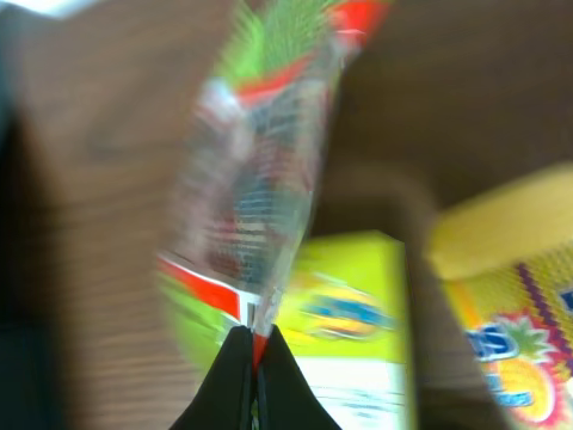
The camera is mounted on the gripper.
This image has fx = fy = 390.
Input: From where this photo was taken, how far away is point (122, 307) (inches)?
Output: 8.8 in.
Input: From where this photo was taken, how far away is point (310, 190) (inches)?
Output: 7.4 in.
Input: From where this photo was taken, how far away is point (456, 185) (inches)?
Output: 6.8 in.
Input: From where this photo was taken, how far away is point (88, 145) (inches)?
Output: 9.4 in.
Input: From where this photo was taken, how far away is point (420, 256) (inches)?
Output: 6.9 in.
Input: From where this photo was taken, how far away is point (503, 362) (inches)?
Output: 4.7 in.
Input: Along the viewing direction, how far away is point (443, 292) (inches)?
Output: Somewhere near 6.8 in.
